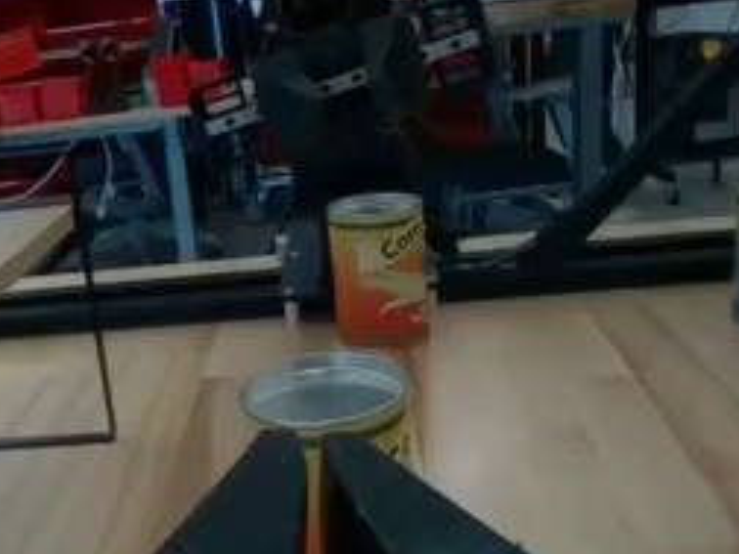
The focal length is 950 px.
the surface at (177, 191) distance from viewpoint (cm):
334.5
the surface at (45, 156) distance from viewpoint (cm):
339.6
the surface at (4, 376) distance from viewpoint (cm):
68.0
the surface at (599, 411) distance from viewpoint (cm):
57.2
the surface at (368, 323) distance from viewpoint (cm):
67.7
